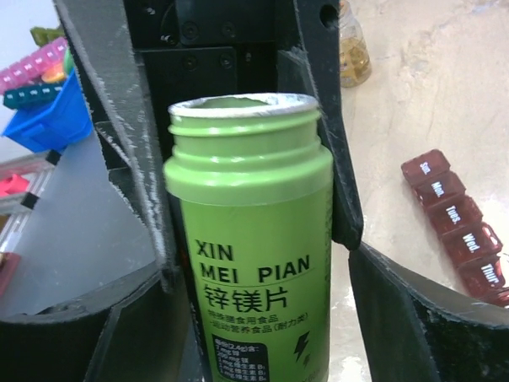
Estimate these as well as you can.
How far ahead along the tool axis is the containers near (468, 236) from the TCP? ~7 cm
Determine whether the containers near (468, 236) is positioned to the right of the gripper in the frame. yes
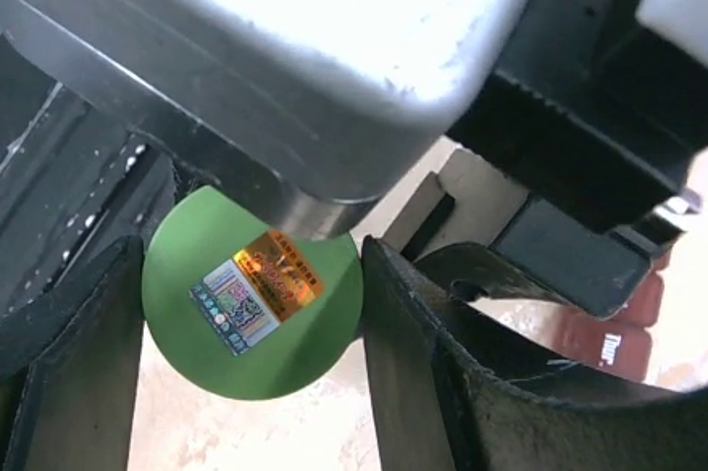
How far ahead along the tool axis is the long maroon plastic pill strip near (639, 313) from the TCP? ~6 cm
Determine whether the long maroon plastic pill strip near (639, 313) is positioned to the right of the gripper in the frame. yes
